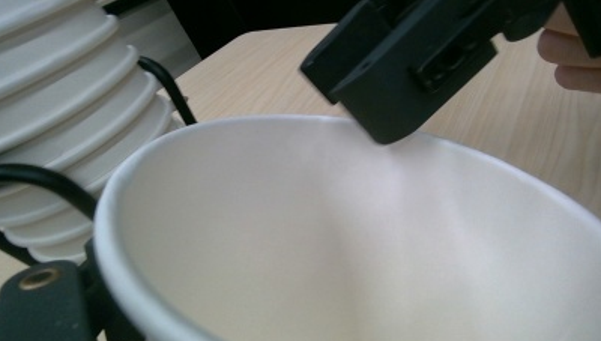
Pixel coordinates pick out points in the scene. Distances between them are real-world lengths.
| Euclidean distance point [141, 113] to point [57, 242] | 5.9cm |
| camera-nearest of point [425, 44] and point [496, 41] | point [425, 44] |
| camera-to-point [57, 242] distance | 12.5cm |
| distance camera to point [141, 113] | 13.5cm |
| distance point [425, 44] to point [496, 41] | 30.3cm |
